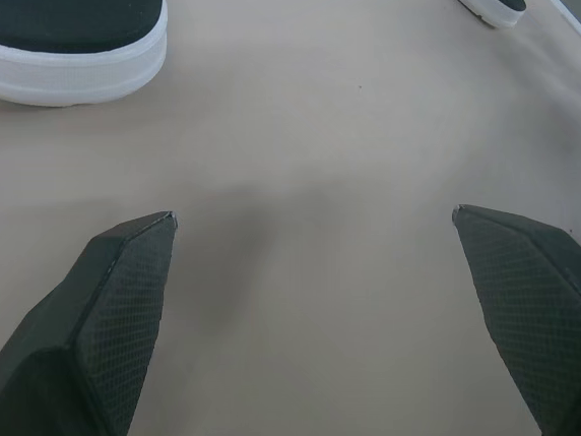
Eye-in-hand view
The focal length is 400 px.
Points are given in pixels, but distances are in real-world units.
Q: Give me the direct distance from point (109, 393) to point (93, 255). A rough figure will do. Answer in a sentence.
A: From point (109, 393) to point (93, 255) it is 1 inch.
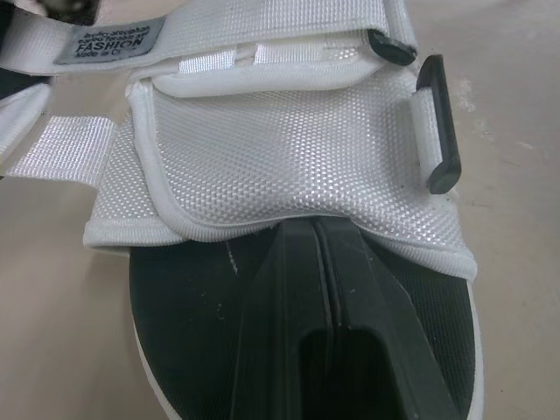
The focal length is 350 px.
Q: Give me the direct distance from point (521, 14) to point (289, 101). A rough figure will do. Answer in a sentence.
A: From point (521, 14) to point (289, 101) it is 8 inches.
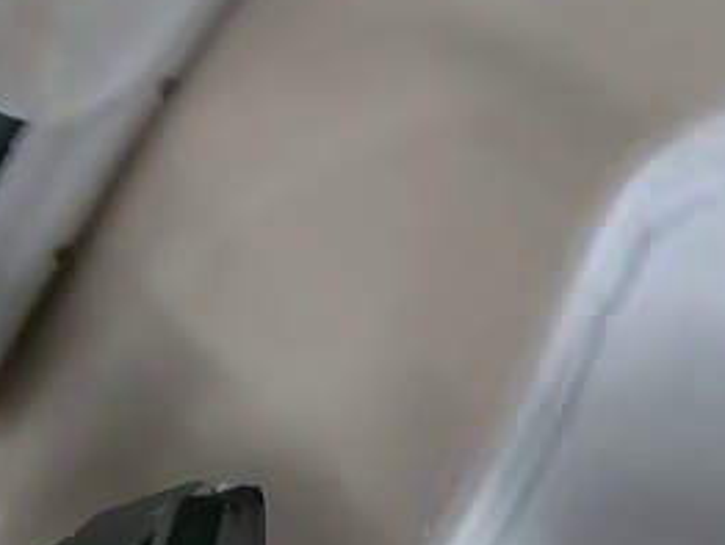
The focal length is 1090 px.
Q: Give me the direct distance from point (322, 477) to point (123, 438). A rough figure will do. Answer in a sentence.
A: From point (322, 477) to point (123, 438) it is 3 inches.
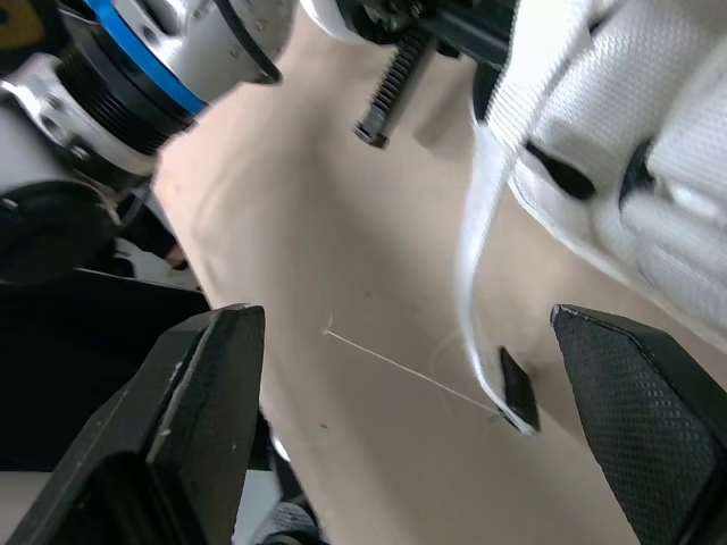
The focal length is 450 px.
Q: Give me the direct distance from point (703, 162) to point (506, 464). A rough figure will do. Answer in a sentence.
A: From point (703, 162) to point (506, 464) it is 4 inches.
